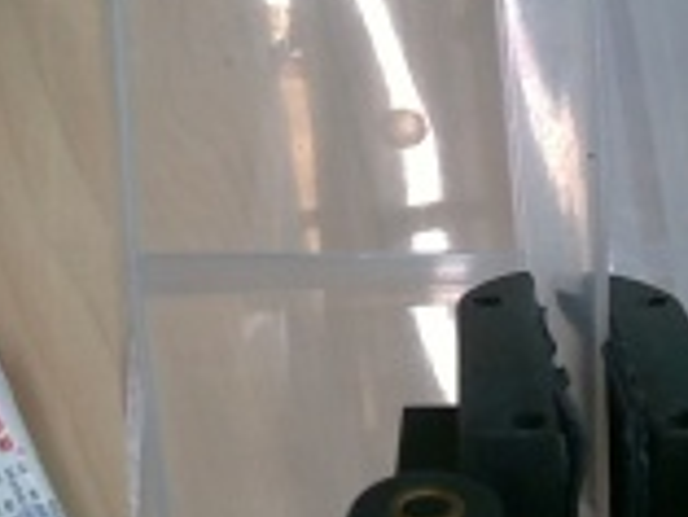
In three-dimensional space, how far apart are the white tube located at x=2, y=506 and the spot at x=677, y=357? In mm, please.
207

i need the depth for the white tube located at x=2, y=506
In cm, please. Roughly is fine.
25

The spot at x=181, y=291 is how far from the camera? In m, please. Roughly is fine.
0.29

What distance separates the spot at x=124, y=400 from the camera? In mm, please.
276

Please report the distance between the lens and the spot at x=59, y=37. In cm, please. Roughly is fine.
29

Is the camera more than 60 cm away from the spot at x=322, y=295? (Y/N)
N

